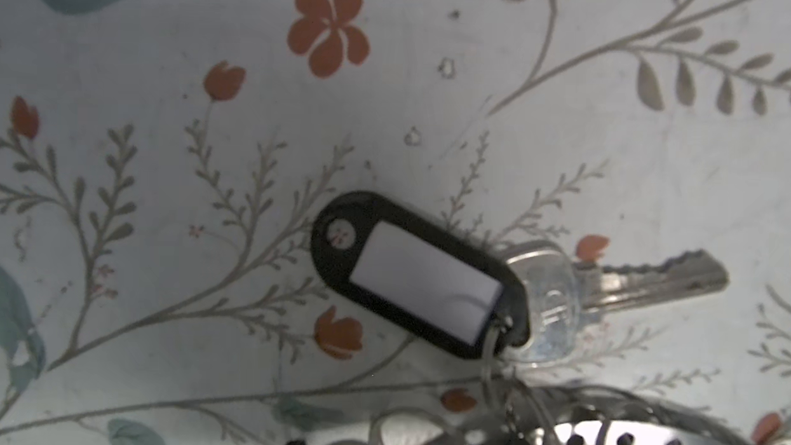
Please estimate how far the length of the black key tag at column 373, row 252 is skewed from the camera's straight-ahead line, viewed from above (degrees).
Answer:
67
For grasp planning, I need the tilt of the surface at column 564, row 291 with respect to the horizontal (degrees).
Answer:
1
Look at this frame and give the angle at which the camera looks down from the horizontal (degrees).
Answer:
78
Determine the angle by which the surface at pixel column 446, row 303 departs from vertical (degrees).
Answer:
88
